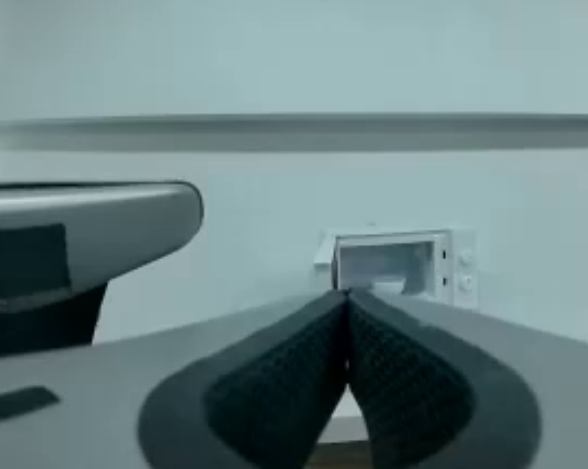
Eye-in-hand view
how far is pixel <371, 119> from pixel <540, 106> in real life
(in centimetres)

82.9 cm

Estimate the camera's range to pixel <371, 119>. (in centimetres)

143.6 cm

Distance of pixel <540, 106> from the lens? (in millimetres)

1197 mm

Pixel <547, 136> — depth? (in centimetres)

133.4 cm

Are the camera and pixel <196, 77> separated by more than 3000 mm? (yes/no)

no

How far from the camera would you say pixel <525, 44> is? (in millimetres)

1167 mm

